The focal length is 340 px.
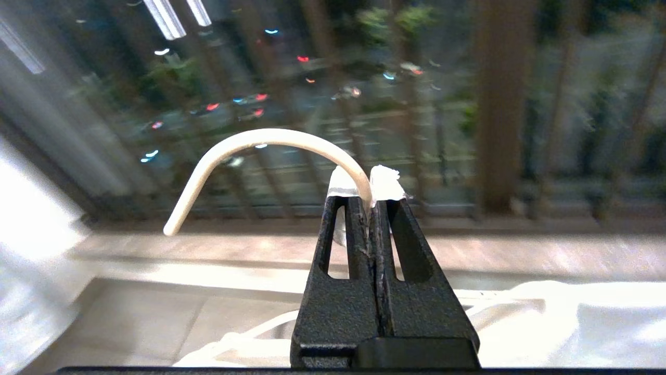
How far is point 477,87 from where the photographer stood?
58.5cm

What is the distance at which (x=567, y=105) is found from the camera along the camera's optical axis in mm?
593

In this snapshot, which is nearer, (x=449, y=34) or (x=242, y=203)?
(x=449, y=34)

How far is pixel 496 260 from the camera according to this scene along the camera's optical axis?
29.22 inches

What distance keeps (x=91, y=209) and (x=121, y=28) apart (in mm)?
925

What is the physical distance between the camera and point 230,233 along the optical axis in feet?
3.82

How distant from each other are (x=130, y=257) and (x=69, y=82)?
0.66 metres

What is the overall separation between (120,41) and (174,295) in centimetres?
106.3

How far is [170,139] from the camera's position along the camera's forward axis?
97.1 cm

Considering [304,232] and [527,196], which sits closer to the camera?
[527,196]

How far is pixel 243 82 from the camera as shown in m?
0.76

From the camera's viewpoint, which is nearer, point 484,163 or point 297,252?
point 484,163

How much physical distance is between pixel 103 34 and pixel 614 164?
1116 mm

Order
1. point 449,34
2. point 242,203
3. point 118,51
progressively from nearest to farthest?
1. point 449,34
2. point 118,51
3. point 242,203

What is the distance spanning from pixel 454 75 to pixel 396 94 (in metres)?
0.11

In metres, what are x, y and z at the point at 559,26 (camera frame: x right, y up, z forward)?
(0.336, 0.242, 0.506)

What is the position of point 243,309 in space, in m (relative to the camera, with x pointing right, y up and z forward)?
(-0.352, -0.464, 1.283)

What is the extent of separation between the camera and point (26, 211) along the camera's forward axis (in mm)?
1272

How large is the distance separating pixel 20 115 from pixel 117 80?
18.91 inches

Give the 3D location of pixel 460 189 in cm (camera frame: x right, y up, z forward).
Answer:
(29.6, -0.6, 80.0)

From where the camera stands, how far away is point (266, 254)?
106.5 cm

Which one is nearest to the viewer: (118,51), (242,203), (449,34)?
(449,34)

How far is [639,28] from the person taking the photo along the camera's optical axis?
48.3cm
